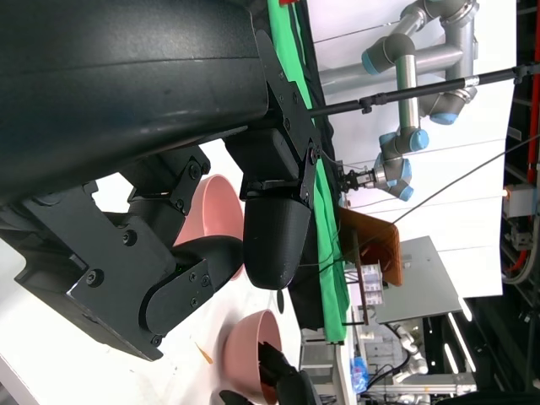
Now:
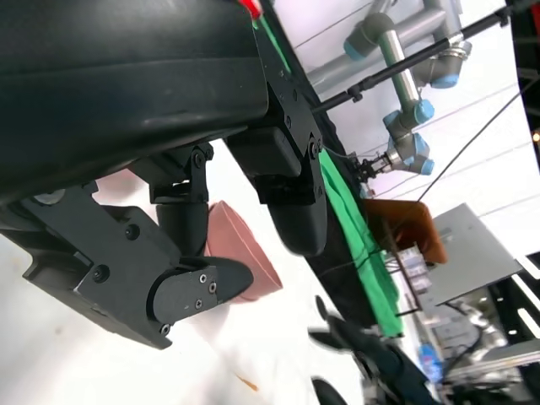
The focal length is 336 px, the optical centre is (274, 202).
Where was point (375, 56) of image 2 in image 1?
[389, 74]
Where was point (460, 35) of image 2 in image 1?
[476, 80]
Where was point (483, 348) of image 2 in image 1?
[406, 372]
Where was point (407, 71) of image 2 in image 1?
[415, 99]
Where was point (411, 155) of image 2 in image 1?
[395, 178]
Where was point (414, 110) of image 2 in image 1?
[411, 136]
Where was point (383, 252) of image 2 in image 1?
[346, 262]
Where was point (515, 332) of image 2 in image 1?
[435, 363]
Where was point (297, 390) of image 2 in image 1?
hidden
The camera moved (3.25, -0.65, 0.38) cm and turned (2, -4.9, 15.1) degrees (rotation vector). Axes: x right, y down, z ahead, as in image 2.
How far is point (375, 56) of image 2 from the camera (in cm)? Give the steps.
Match in image 1: (389, 74)
Lens distortion: small
Without the rotation = (389, 74) rotated by (-2, 4.9, -15.1) degrees = (383, 54)
Shift in x = 383 - 375 = 8 px, too small to triangulate
Depth by eye ~ 161.2 cm
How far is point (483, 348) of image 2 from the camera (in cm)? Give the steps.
Match in image 1: (406, 372)
Lens distortion: small
Without the rotation = (406, 372) rotated by (-2, 4.9, -15.1) degrees = (487, 348)
Shift in x = 487 - 483 = 4 px, too small to triangulate
Depth by eye ~ 241.5 cm
